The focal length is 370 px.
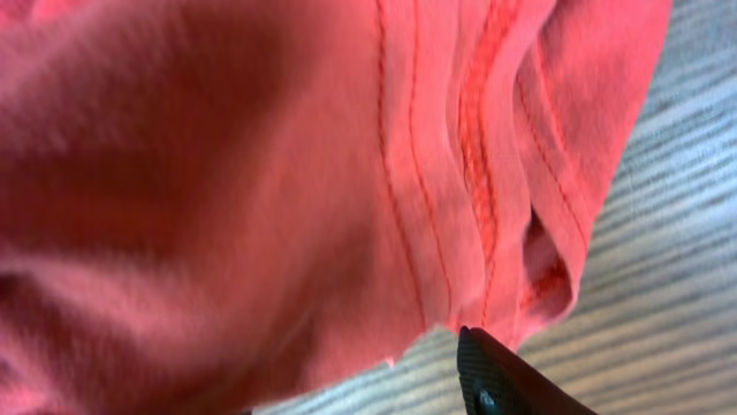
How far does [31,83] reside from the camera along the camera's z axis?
99mm

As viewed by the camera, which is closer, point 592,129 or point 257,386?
point 592,129

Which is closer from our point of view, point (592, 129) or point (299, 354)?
point (592, 129)

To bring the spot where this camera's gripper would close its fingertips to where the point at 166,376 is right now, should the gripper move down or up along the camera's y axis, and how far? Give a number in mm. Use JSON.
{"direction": "down", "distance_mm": 21}

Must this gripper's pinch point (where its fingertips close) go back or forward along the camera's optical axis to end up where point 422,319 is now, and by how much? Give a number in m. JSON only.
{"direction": "forward", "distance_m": 0.027}

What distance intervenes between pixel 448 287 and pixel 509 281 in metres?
0.018

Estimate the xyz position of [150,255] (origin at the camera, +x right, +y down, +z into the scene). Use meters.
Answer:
(-0.063, 0.014, 0.110)

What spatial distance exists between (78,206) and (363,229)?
3.28 inches

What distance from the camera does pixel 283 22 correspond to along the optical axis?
9.3 cm

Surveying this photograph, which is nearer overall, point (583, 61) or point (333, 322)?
point (583, 61)

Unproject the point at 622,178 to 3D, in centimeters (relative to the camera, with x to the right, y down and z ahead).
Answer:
(7.1, -0.8, 10.1)

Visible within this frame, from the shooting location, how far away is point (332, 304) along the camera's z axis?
0.398 ft

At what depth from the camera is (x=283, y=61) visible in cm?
9.6

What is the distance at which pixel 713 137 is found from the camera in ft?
0.311

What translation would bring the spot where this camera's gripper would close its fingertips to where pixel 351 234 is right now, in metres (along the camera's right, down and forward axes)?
(-0.004, -0.026, 0.019)

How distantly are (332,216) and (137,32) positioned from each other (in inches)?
2.77

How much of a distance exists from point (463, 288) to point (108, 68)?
0.117 metres

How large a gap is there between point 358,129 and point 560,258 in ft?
0.227

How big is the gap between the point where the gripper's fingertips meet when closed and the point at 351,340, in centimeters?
3.3

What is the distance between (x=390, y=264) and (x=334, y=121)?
0.152 feet

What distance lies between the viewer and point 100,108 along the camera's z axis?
0.333 ft

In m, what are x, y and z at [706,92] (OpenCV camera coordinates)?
(0.084, -0.028, 0.091)

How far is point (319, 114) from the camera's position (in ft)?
0.335

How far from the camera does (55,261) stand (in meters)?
0.109

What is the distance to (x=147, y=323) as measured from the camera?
11.5 centimetres
